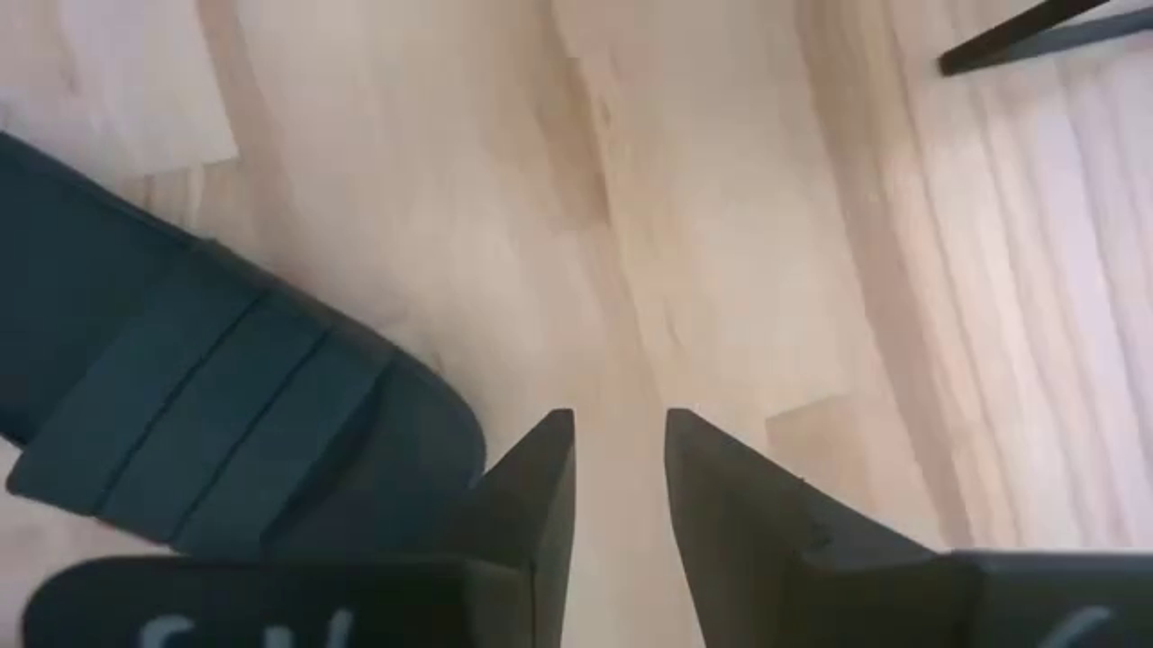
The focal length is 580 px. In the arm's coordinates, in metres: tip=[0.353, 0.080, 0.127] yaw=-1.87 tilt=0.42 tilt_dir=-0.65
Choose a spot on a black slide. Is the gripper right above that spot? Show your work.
Black slide: at (226, 423)
Spot straight below the gripper: (548, 380)
Gap right in the image ≈ -0.103 m
Gap up in the image ≈ -0.009 m
Image right, in the arm's axes = (cos(yaw), sin(yaw)) = (cos(-1.87), sin(-1.87)) = (-0.295, -0.956)
Image up, in the arm's axes = (-sin(yaw), cos(yaw)) = (0.956, -0.295)
Move = gap right × image right + gap up × image up = -0.103 × (-0.295, -0.956) + (-0.009) × (0.956, -0.295) = (0.022, 0.101) m
Target = tip + move = (0.353, 0.080) + (0.022, 0.101) = (0.375, 0.181) m
Distance to move = √(0.022² + 0.101²) = 0.103 m
Lined up (within 0.02 m)? 0.103 ≥ 0.02, so no
